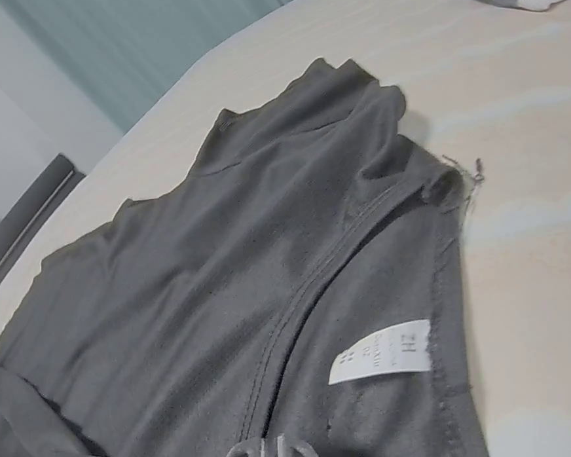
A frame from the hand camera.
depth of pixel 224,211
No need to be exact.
21cm or so.

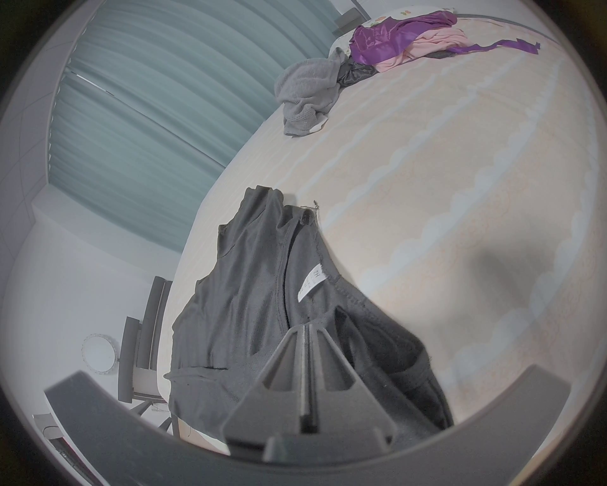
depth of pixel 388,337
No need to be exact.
8cm or so.

